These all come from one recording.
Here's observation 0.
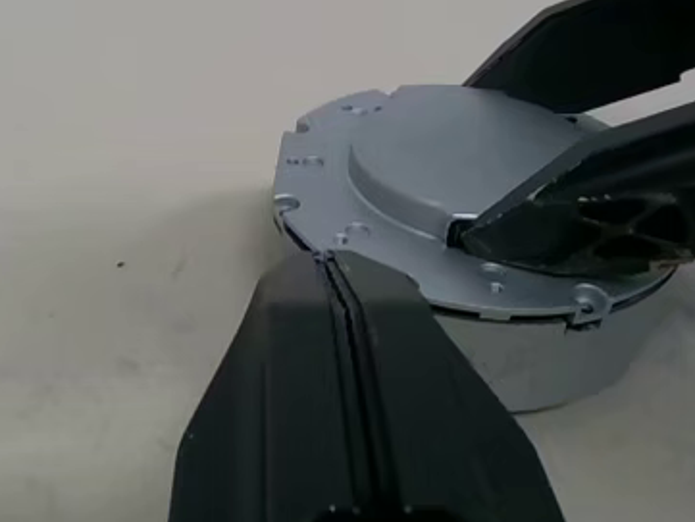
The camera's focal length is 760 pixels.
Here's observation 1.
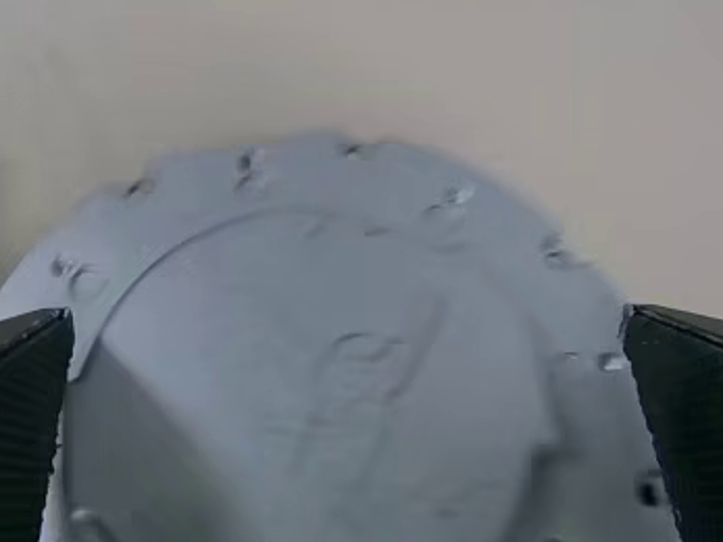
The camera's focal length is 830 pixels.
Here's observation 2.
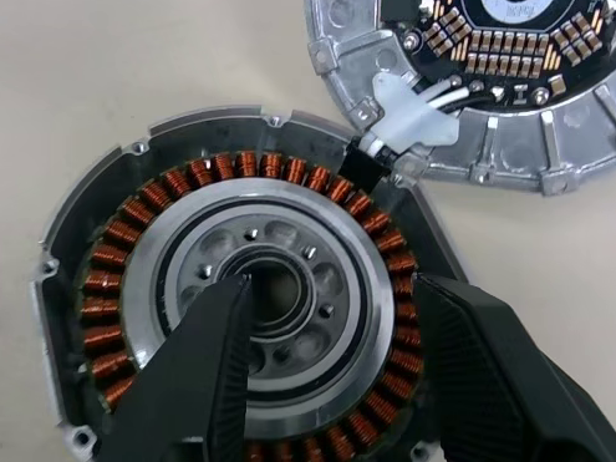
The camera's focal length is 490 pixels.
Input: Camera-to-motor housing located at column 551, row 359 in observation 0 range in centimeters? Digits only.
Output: 15.5
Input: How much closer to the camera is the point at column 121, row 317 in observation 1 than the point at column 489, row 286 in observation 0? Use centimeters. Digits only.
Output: 5.0
